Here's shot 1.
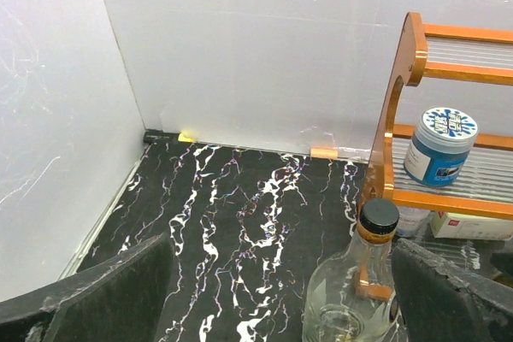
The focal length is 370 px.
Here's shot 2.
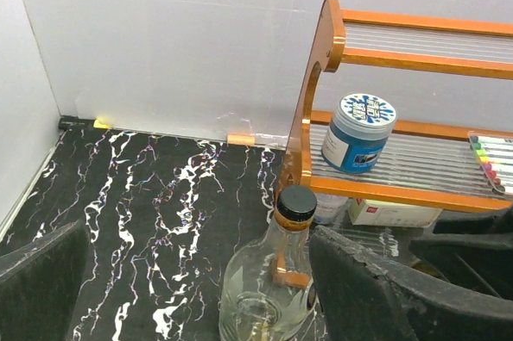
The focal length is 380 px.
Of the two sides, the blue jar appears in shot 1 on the right.
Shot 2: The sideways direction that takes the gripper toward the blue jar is right.
